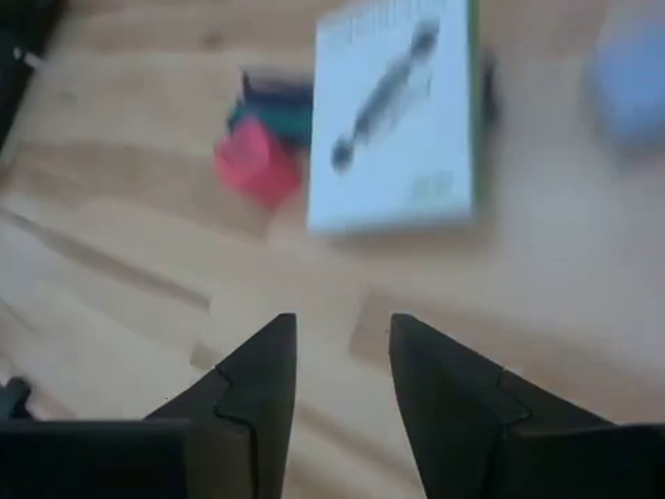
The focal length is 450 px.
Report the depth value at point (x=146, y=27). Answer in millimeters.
Looks like 396 millimeters.
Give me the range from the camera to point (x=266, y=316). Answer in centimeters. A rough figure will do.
Estimated at 26 centimeters.
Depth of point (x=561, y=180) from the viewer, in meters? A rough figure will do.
It's 0.21 meters away.
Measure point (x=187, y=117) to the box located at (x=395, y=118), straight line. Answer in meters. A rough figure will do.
It comes to 0.19 meters.
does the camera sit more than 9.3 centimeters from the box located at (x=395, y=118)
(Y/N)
Y
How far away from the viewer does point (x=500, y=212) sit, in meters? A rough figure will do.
I'd say 0.22 meters.
